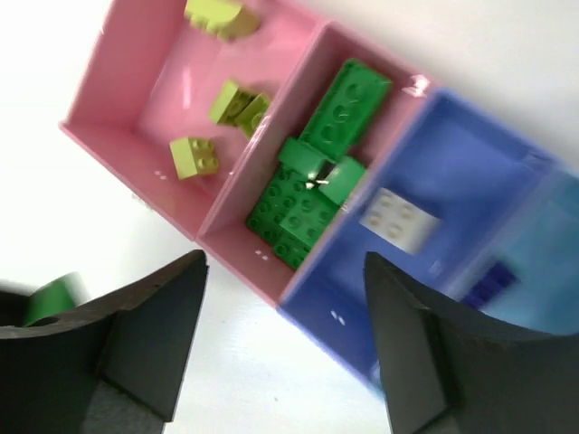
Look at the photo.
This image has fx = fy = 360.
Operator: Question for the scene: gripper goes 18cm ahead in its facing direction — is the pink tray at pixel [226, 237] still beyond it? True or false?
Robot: False.
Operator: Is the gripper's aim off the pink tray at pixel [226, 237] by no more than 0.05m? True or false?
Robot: False.
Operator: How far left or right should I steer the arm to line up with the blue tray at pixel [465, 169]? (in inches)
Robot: Right 4.9in.
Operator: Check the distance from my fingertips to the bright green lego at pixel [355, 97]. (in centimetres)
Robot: 14.0cm.
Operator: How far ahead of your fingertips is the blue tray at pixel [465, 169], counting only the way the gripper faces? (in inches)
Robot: 4.2in.
